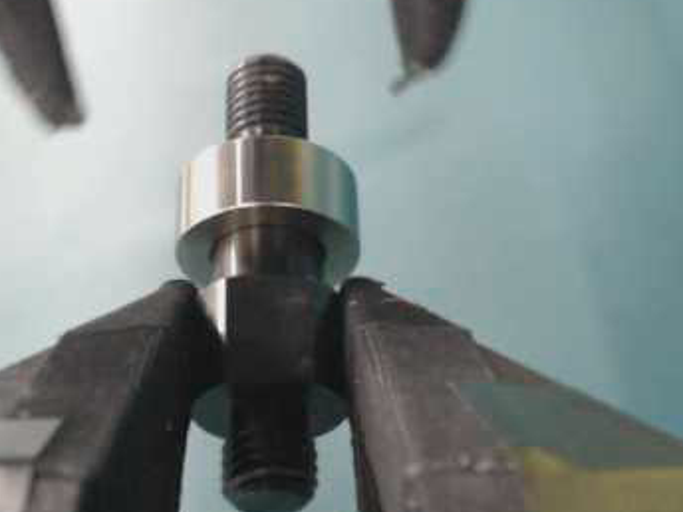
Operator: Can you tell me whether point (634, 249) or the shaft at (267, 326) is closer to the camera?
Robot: Looking at point (634, 249) and the shaft at (267, 326), what sits nearer the lens is the shaft at (267, 326).
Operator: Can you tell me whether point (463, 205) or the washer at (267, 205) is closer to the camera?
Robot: Looking at point (463, 205) and the washer at (267, 205), what sits nearer the lens is the washer at (267, 205).
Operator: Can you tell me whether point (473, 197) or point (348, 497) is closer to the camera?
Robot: Looking at point (473, 197) and point (348, 497), what sits nearer the lens is point (348, 497).
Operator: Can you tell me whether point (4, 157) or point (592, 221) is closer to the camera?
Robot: Looking at point (4, 157) and point (592, 221), what sits nearer the lens is point (592, 221).
